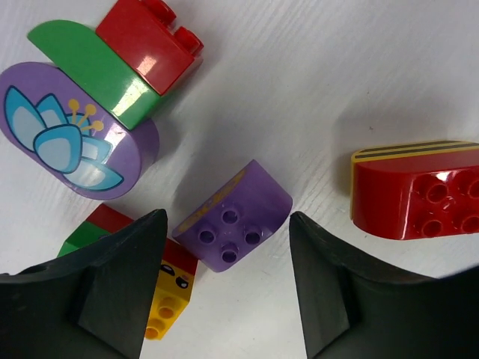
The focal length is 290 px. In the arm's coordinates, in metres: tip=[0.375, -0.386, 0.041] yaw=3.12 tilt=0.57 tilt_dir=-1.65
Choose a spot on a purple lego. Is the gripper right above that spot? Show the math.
Purple lego: pixel (250, 207)
Spot straight below the gripper: (225, 217)
Offset right in the image ≈ 0.012 m
Offset up in the image ≈ 0.009 m
Image right, in the arm's axes = (cos(yaw), sin(yaw)) = (cos(3.12), sin(3.12)) = (-1.000, 0.022)
Image up, in the arm's axes = (-sin(yaw), cos(yaw)) = (-0.022, -1.000)
Move = offset right × image right + offset up × image up = 0.012 × (-1.000, 0.022) + 0.009 × (-0.022, -1.000) = (-0.012, -0.009) m
New position = tip + move = (0.375, -0.386) + (-0.012, -0.009) = (0.363, -0.395) m
Length of the move = √((-0.012)² + (-0.009)²) = 0.015 m
Lined up (within 0.02 m)? 0.015 < 0.02, so yes
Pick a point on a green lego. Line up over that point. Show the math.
Green lego: pixel (72, 45)
Spot straight below the gripper: (225, 217)
Offset right in the image ≈ -0.053 m
Offset up in the image ≈ 0.077 m
Image right, in the arm's axes = (cos(yaw), sin(yaw)) = (cos(3.12), sin(3.12)) = (-1.000, 0.022)
Image up, in the arm's axes = (-sin(yaw), cos(yaw)) = (-0.022, -1.000)
Move = offset right × image right + offset up × image up = -0.053 × (-1.000, 0.022) + 0.077 × (-0.022, -1.000) = (0.051, -0.078) m
New position = tip + move = (0.375, -0.386) + (0.051, -0.078) = (0.426, -0.464) m
Length of the move = √(0.051² + (-0.078)²) = 0.093 m
Already lined up (within 0.02 m)? 0.093 ≥ 0.02, so no
